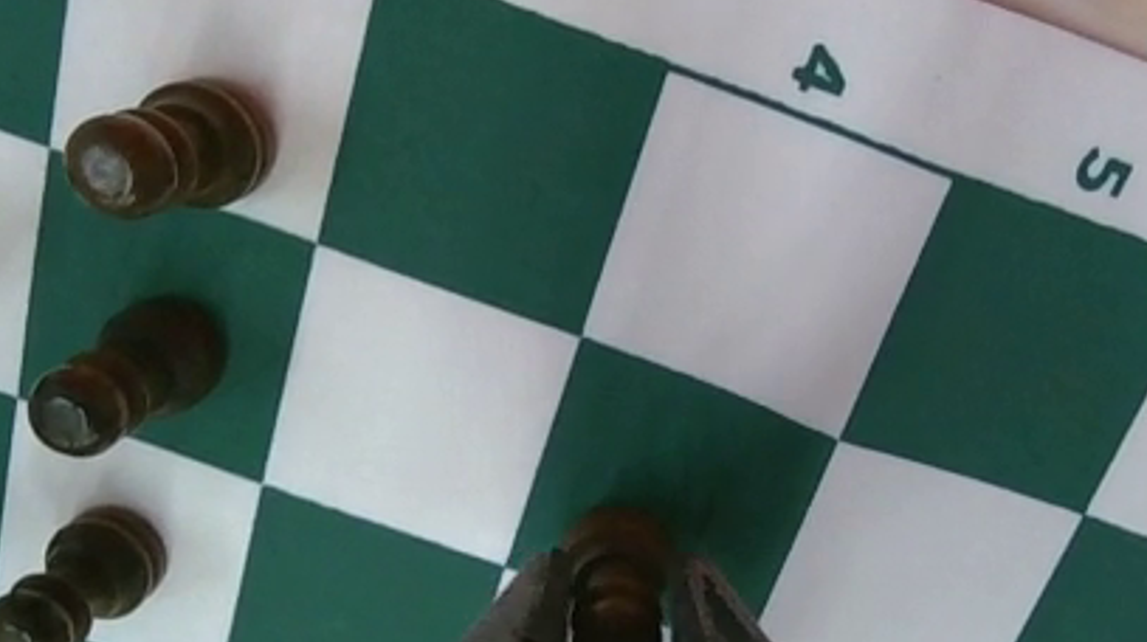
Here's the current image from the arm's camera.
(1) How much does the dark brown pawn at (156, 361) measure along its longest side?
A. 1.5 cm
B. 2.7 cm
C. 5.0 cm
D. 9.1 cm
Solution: B.
